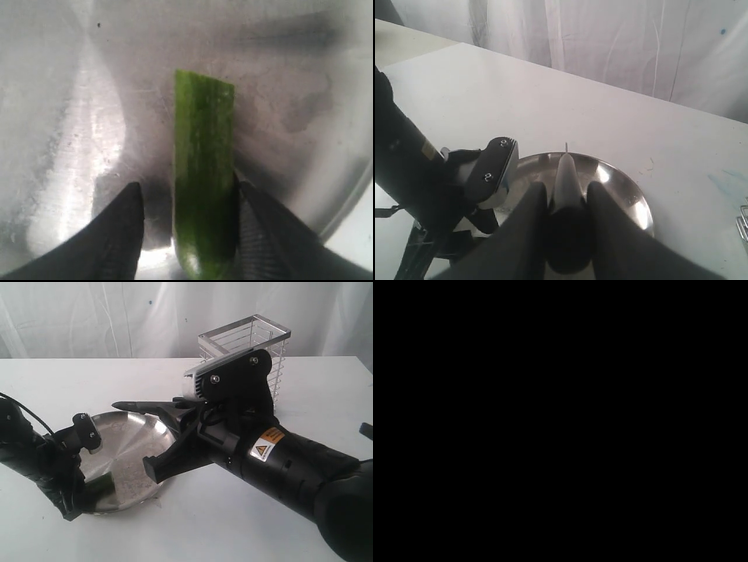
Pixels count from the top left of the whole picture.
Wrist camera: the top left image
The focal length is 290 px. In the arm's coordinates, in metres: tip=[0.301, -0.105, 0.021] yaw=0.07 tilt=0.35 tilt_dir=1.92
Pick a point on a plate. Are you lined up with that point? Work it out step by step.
Plate: pixel (64, 117)
Spot straight below the gripper: (189, 203)
Gap right in the image ≈ -0.054 m
Gap up in the image ≈ 0.035 m
Image right, in the arm's axes = (cos(yaw), sin(yaw)) = (cos(0.07), sin(0.07)) = (0.998, 0.070)
Image up, in the arm's axes = (-sin(yaw), cos(yaw)) = (-0.070, 0.998)
Move = gap right × image right + gap up × image up = -0.054 × (0.998, 0.070) + 0.035 × (-0.070, 0.998) = (-0.056, 0.031) m
Goal = tip + move = (0.301, -0.105) + (-0.056, 0.031) = (0.245, -0.074) m
Length of the move = √((-0.056)² + 0.031²) = 0.064 m
Lined up (within 0.02 m)? 0.064 ≥ 0.02, so no
